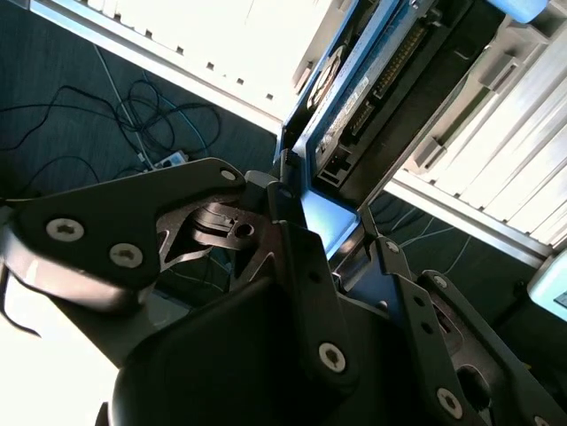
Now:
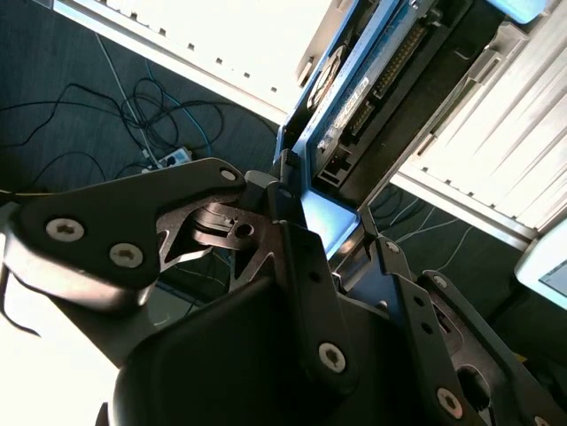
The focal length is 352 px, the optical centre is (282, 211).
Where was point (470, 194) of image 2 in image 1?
[481, 209]
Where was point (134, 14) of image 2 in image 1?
[117, 15]
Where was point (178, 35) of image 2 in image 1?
[165, 37]
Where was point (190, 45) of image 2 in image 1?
[179, 49]
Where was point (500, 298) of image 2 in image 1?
[504, 305]
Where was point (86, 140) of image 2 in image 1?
[80, 144]
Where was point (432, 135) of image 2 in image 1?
[441, 146]
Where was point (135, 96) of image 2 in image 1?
[129, 98]
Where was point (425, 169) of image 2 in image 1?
[433, 182]
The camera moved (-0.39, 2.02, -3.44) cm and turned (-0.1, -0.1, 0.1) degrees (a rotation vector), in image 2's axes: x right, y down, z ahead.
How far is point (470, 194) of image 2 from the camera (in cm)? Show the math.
In image 1: (481, 209)
Lens distortion: small
Without the rotation = (481, 209) rotated by (0.1, 0.1, -0.1) degrees = (482, 208)
Parallax in y = 208 - 194 = 14 px
Pixels from centre = 208 - 211 = -3 px
Depth = (focal length · move down - pixels from centre · move ahead) / parallax = (352 · 2.02 - (-3) · (-3.44)) / 14 = (711.04 - 10.32) / 14 = 700.72 / 14 = 50.1 cm
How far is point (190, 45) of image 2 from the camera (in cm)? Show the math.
In image 1: (179, 49)
Lens distortion: small
Without the rotation = (179, 49) rotated by (0.1, 0.1, -0.1) degrees = (179, 49)
Parallax in x = 179 - 190 = -11 px
Pixels from centre = 179 - 282 = -103 px
Depth = (focal length · move right - pixels from centre · move ahead) / parallax = (352 · (-0.39) - (-103) · (-3.44)) / (-11) = (-137.28 - 354.32) / (-11) = -491.6 / (-11) = 44.7 cm
